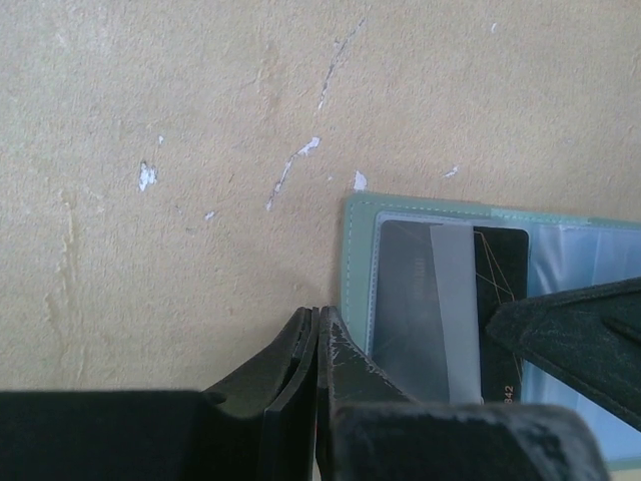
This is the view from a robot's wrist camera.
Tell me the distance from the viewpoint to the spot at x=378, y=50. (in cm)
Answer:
15.4
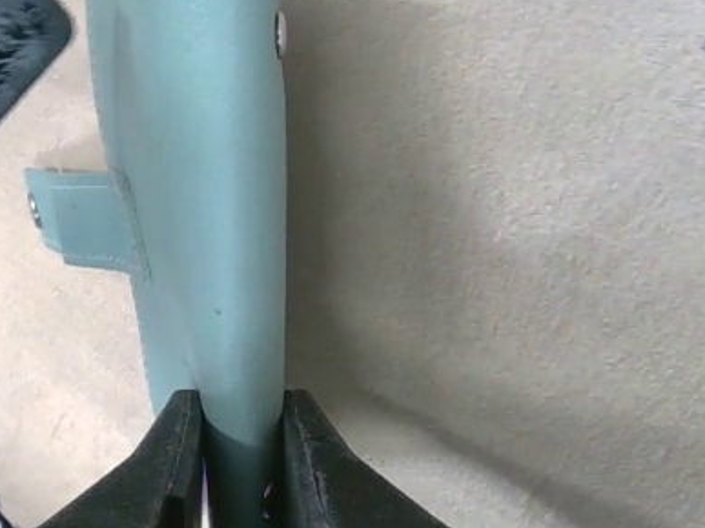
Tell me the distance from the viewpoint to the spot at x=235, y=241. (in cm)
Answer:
12.3
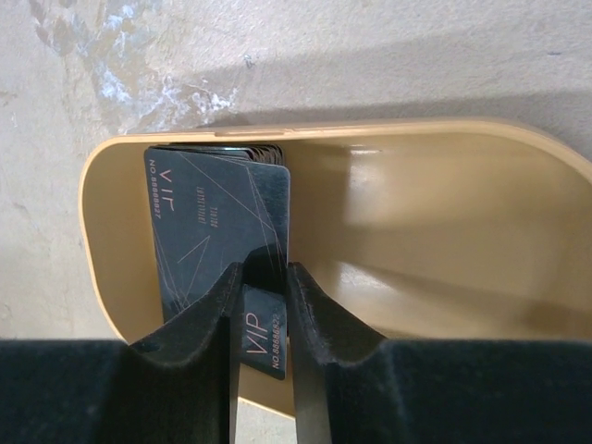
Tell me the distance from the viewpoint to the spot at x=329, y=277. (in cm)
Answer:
16.4
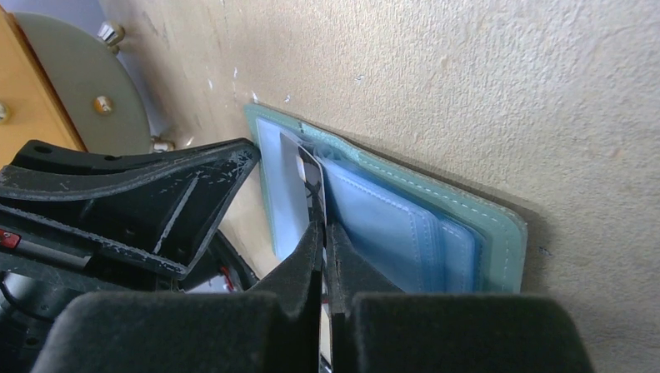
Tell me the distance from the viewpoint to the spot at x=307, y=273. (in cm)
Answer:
9.0
